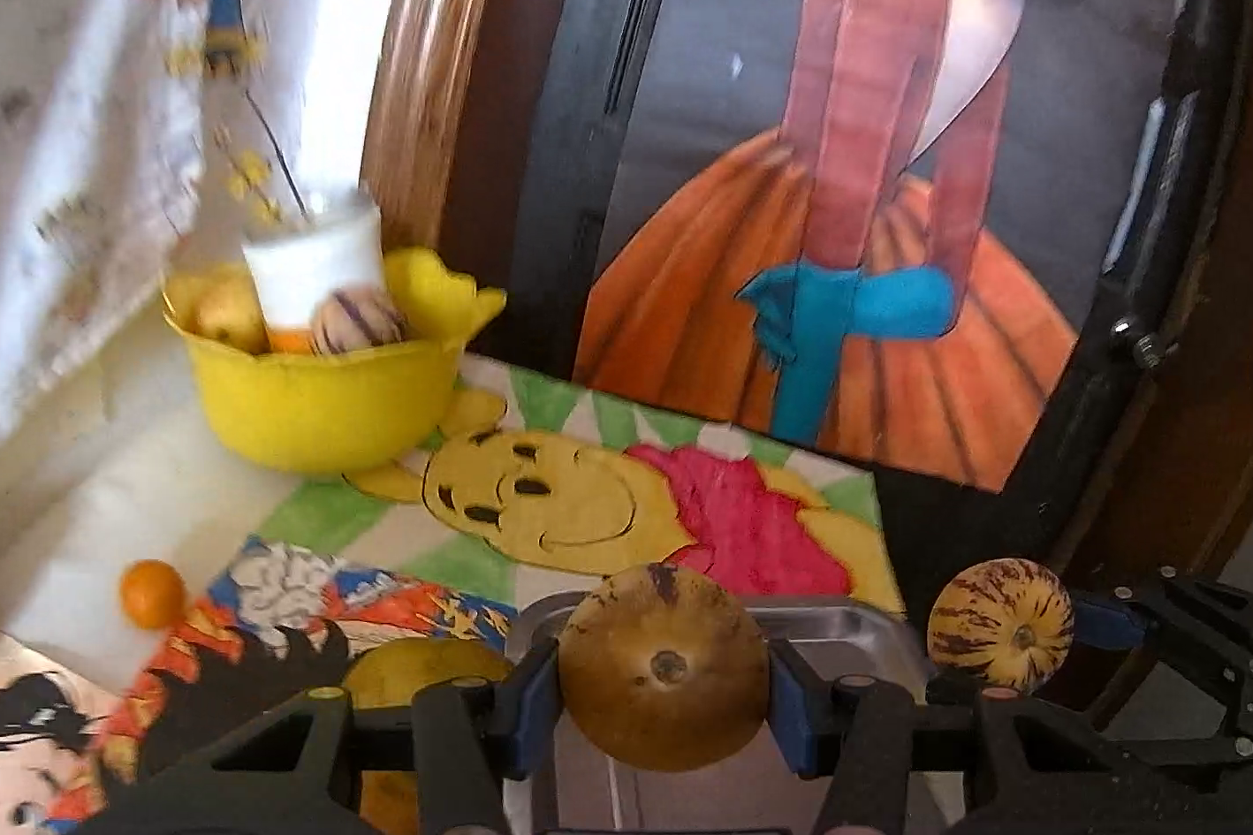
The striped fruit near (1002, 620) is the target; the vertical direction the yellow bowl near (291, 413) needs to travel in the image is down.
The metal tray near (585, 792), when compared with the yellow bowl near (291, 413) in the photo, sits on the right.
Sliding the metal tray near (585, 792) over to the brown round fruit near (664, 660) would move it in the image in this vertical direction: up.
Left/right direction to push the brown round fruit near (664, 660) to the yellow bowl near (291, 413): left.
Taking the brown round fruit near (664, 660) as reference, the striped fruit near (1002, 620) appears on the right side in the photo.
the yellow bowl near (291, 413) is the destination; in depth from the camera, the striped fruit near (1002, 620) goes farther
Camera depth of the striped fruit near (1002, 620) relative to the brown round fruit near (664, 660): farther.
versus the brown round fruit near (664, 660), the metal tray near (585, 792) in camera depth: farther
